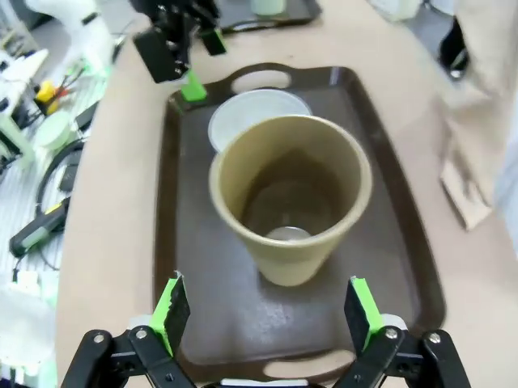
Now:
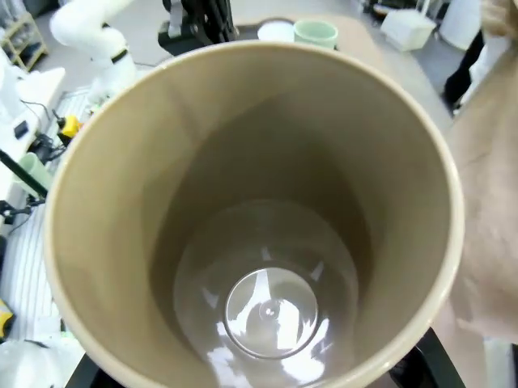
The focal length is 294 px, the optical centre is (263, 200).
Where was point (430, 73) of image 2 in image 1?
[424, 39]
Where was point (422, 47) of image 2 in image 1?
[412, 16]
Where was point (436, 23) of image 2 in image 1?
out of view
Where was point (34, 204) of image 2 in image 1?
[6, 163]
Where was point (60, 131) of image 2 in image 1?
[35, 96]
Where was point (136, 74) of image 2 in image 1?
[109, 38]
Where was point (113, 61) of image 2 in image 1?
[84, 23]
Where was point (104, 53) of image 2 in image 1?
[75, 16]
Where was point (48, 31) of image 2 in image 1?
[42, 39]
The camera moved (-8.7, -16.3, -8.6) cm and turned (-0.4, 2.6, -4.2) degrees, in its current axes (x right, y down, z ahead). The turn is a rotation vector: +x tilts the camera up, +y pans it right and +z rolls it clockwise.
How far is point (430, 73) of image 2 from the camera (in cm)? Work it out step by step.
Match in image 1: (424, 39)
Lens distortion: too large to triangulate
Depth by eye ≈ 208.0 cm
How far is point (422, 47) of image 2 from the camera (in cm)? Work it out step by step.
Match in image 1: (412, 16)
Lens distortion: too large to triangulate
Depth by eye ≈ 224.1 cm
